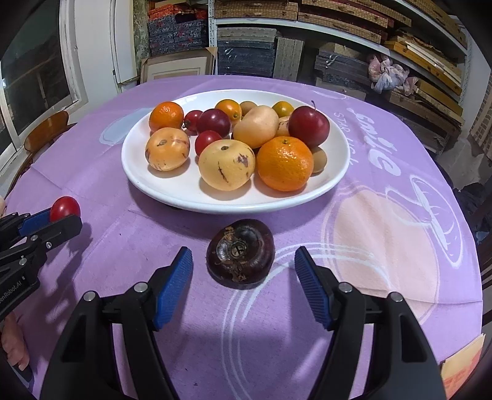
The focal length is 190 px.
1. If the photo were rotated a quarter turn counterclockwise, would the purple printed cloth located at (392, 228) end up nearer the bottom or top?
top
2. Right or left: which direction should I push the purple printed cloth located at (392, 228) to widen its gap from the photo's centre line?
right
